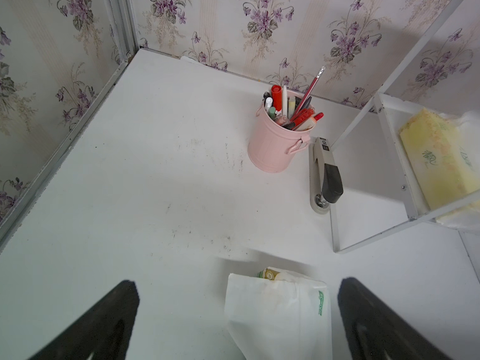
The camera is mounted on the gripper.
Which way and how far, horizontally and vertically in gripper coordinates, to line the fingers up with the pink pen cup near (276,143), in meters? right: 0.060 meters / down: 0.035 meters
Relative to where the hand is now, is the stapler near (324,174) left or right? right
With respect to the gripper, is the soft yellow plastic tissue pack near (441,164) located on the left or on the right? right
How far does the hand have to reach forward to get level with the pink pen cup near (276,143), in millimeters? about 270 millimeters
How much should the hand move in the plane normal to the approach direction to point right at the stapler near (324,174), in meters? right: 0.151 meters / down: 0.092 meters
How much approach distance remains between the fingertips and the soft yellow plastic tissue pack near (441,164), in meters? about 0.135 meters
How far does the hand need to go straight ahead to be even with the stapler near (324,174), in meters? about 0.272 meters
